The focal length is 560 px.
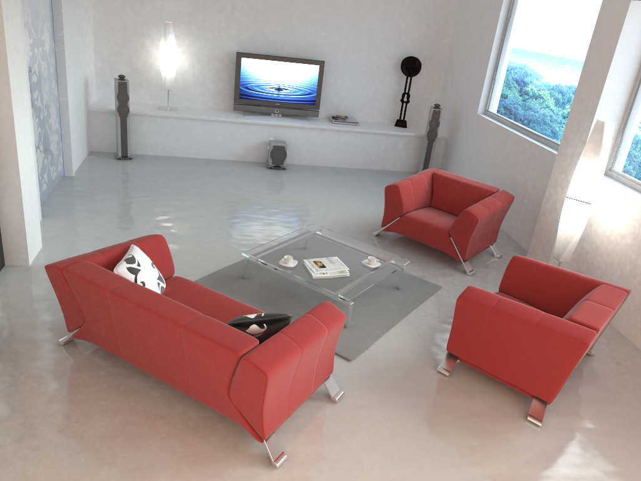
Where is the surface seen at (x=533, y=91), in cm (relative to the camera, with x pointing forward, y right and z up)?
(687, 264, 184)

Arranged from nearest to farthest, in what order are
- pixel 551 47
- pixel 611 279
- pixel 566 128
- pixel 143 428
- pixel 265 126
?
pixel 143 428 → pixel 611 279 → pixel 566 128 → pixel 551 47 → pixel 265 126

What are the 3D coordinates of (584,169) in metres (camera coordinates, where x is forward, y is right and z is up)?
(5.03, 2.39, 0.64)

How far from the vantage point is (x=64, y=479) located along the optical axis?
2953mm

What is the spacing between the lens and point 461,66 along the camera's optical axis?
8617mm

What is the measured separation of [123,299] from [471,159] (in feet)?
20.1

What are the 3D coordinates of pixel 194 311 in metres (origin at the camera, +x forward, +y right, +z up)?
(3.25, -0.74, -0.42)

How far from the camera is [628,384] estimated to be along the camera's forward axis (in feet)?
14.3

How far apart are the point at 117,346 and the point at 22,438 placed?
28.6 inches

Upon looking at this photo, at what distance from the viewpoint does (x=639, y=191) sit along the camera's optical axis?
5.08 metres

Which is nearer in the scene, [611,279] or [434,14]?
[611,279]

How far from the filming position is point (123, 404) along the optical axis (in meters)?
3.52

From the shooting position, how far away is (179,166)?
8059mm

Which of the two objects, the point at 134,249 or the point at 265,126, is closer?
the point at 134,249

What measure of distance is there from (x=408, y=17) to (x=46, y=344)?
7.23 m

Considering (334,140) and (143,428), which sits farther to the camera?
(334,140)

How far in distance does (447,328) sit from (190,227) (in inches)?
118

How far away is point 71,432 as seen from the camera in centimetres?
325

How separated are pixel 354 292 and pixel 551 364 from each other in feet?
5.23

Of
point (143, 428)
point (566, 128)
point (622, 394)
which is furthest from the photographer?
point (566, 128)

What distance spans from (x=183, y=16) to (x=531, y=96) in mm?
5080

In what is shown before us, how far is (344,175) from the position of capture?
8612 mm

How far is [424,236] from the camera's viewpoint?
6.02 metres
